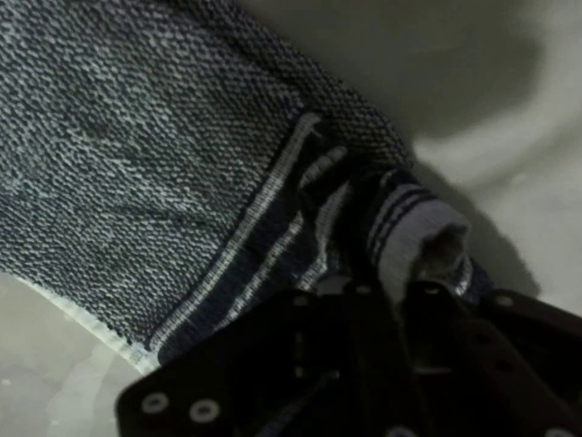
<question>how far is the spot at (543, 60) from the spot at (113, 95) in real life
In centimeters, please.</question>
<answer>19.8 cm</answer>
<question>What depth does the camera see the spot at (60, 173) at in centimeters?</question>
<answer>20.8 cm</answer>
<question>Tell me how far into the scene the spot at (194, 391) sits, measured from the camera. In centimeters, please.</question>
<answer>8.7 cm</answer>
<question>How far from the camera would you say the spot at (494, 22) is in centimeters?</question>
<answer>20.0 cm</answer>
